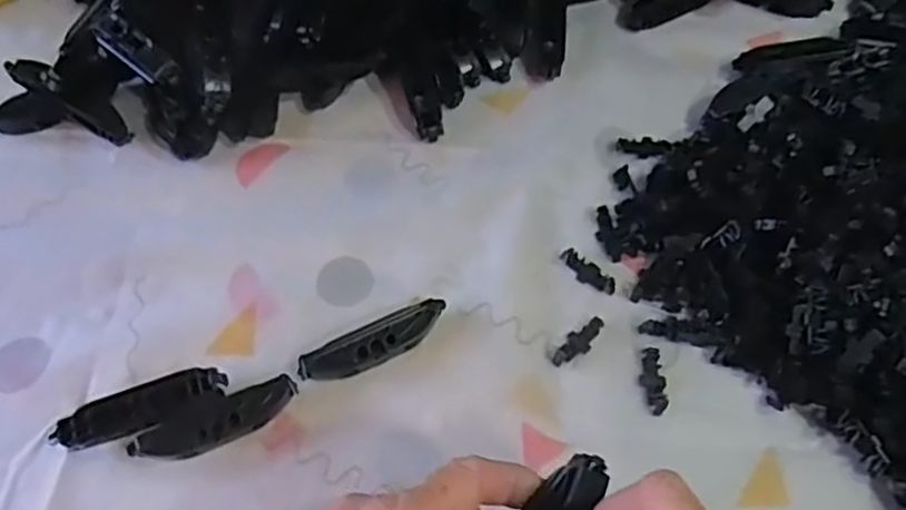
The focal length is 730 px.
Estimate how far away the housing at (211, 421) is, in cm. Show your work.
Opposite edges: (127, 454), (295, 383)
Real size ≈ 9.0 cm
Size in the image = √((295 - 127)² + (454 - 383)²) = 182 px
Depth = focal length × real size / size in the image = 730 × 9.0 / 182 = 36.1 cm
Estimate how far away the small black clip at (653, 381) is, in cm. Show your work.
Opposite edges: (644, 348), (660, 415)
Real size ≈ 3.6 cm
Size in the image = √((660 - 644)² + (415 - 348)²) = 69 px
Depth = focal length × real size / size in the image = 730 × 3.6 / 69 = 38.1 cm
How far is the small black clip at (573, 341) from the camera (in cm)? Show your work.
Opposite edges: (550, 360), (603, 325)
Real size ≈ 3.4 cm
Size in the image = √((603 - 550)² + (360 - 325)²) = 64 px
Depth = focal length × real size / size in the image = 730 × 3.4 / 64 = 38.8 cm
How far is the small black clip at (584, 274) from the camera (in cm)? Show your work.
Opposite edges: (560, 254), (614, 292)
Real size ≈ 3.8 cm
Size in the image = √((614 - 560)² + (292 - 254)²) = 66 px
Depth = focal length × real size / size in the image = 730 × 3.8 / 66 = 42.0 cm
